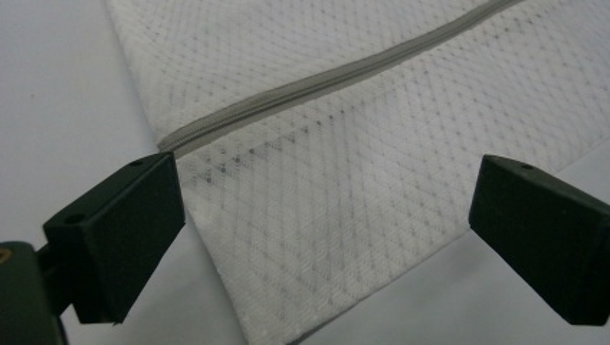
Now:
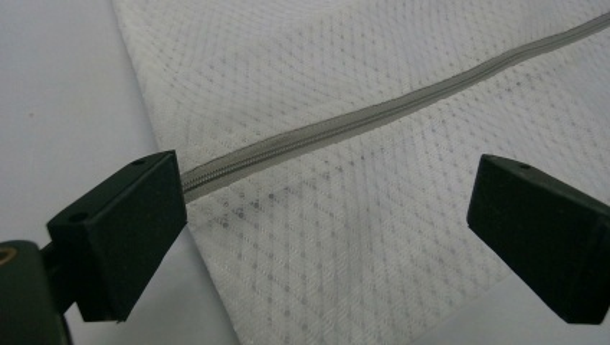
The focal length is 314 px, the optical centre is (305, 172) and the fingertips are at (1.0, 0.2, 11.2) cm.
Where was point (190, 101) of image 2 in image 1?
[174, 69]
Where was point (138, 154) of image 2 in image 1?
[131, 128]
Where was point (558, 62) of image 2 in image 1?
[551, 4]
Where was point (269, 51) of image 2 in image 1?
[250, 18]
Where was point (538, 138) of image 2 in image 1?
[527, 82]
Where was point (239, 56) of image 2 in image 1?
[221, 26]
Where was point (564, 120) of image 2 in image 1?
[555, 60]
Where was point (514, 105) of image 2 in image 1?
[501, 51]
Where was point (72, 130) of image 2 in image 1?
[69, 106]
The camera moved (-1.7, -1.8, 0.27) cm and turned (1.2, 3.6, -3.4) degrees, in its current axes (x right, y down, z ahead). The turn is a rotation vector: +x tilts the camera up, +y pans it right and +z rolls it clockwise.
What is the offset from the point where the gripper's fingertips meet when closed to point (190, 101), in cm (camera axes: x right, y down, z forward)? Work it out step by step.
In image 1: (174, 69)
Lens distortion: small
With the camera's turn undone = (174, 69) rotated by (-1.2, -3.6, 3.4) degrees = (158, 65)
Shift in y = 65 - 101 = -36 px
Pixels from centre = 65 - 172 = -107 px
Depth = (focal length * move down - pixels from centre * move ahead) / shift = (314 * (-1.8) - (-107) * 0.27) / (-36) = (-565.2 - (-28.89)) / (-36) = -536.31 / (-36) = 14.9 cm
Right of the camera = (x - centre x) * depth / focal length = (190 - 305) * 14.9 / 314 = -5.5 cm
Down from the camera = (y - centre y) * depth / focal length = (101 - 172) * 14.9 / 314 = -3.4 cm
Offset = (right, down, depth) - fingertips = (-5.5, -3.4, 14.9) - (1.0, 0.2, 11.2) = (-6.5, -3.6, 3.7) cm
Between the fingers? no
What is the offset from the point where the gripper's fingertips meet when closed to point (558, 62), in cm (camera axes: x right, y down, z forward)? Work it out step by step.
In image 1: (551, 4)
Lens distortion: small
With the camera's turn undone = (551, 4) rotated by (-1.2, -3.6, 3.4) degrees = (527, 33)
Shift in x = 527 - 558 = -31 px
Pixels from centre = 527 - 305 = 222 px
Depth = (focal length * move right - pixels from centre * move ahead) / shift = (314 * (-1.7) - 222 * 0.27) / (-31) = (-533.8 - 59.94) / (-31) = -593.74 / (-31) = 19.2 cm
Right of the camera ~ 15.7 cm
Down from the camera ~ -6.8 cm
Offset = (right, down, depth) - fingertips = (15.7, -6.8, 19.2) - (1.0, 0.2, 11.2) = (14.7, -7.0, 8.0) cm
Between the fingers? no
